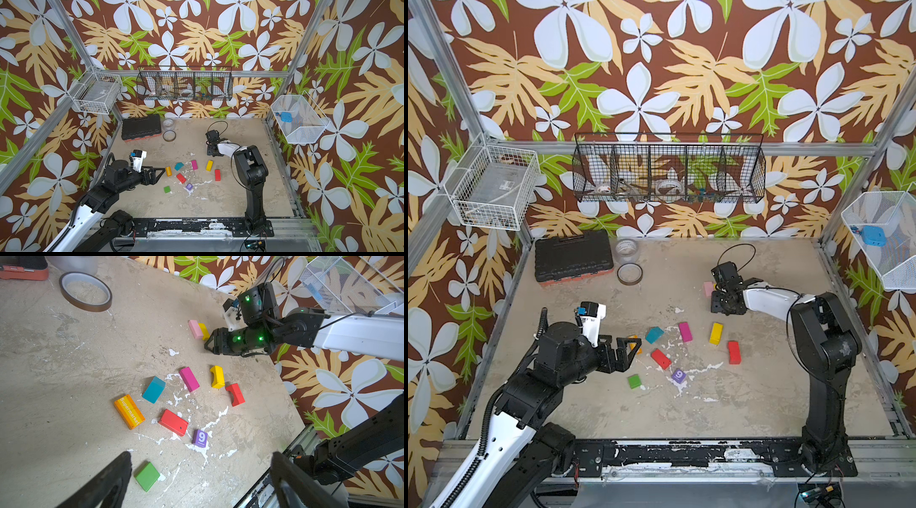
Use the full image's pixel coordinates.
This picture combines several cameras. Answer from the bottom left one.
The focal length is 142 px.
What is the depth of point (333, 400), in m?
0.61
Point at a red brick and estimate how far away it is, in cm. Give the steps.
Position in the image: (173, 422)
Opposite edges: (161, 415), (185, 430)
Size in pixels = sqrt((185 - 161)^2 + (430 - 415)^2) = 28 px
Real size: about 6.0 cm
Distance from the camera = focal length * real size / size in pixels = 142 * 6.0 / 28 = 30.4 cm
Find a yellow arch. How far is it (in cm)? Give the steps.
Position in the image: (216, 377)
Opposite edges: (216, 365), (218, 388)
Size in pixels = sqrt((218 - 216)^2 + (388 - 365)^2) = 23 px
Real size: about 6.5 cm
Distance from the camera = focal length * real size / size in pixels = 142 * 6.5 / 23 = 40.1 cm
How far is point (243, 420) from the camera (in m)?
0.44
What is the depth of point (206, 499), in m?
0.29
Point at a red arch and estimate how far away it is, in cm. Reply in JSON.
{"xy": [235, 394], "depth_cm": 42.4}
